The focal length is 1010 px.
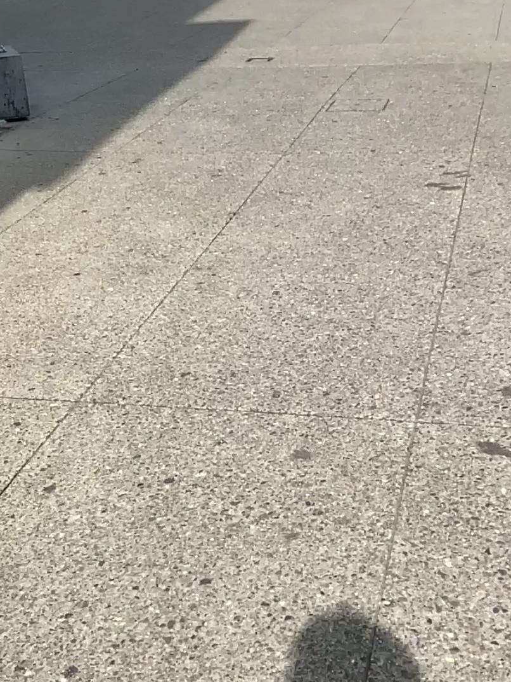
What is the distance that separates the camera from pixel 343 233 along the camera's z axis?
15.8 ft

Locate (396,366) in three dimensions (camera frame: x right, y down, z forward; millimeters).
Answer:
(486, 88, 3488)

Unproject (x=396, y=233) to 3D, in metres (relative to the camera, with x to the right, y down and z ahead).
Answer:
(0.66, -0.50, 4.76)

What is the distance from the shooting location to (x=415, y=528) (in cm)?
259

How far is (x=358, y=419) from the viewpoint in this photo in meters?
3.16

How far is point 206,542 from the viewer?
8.49ft

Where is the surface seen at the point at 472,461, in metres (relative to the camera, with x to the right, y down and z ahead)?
(0.62, 0.34, 2.87)

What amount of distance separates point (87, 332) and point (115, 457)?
1.00 metres

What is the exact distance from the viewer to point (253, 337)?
3795 millimetres

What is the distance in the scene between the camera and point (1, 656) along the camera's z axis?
222cm

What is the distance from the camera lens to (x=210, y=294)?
13.8 ft

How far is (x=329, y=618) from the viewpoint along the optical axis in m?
2.28

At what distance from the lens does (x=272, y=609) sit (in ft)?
7.64
